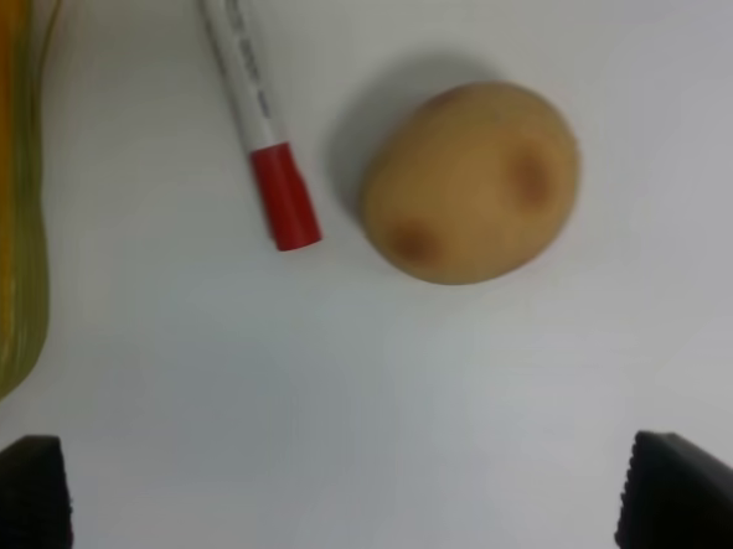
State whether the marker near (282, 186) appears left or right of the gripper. Left, no doubt.
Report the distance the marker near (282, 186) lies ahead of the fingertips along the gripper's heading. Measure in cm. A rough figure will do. Approx. 16 centimeters.
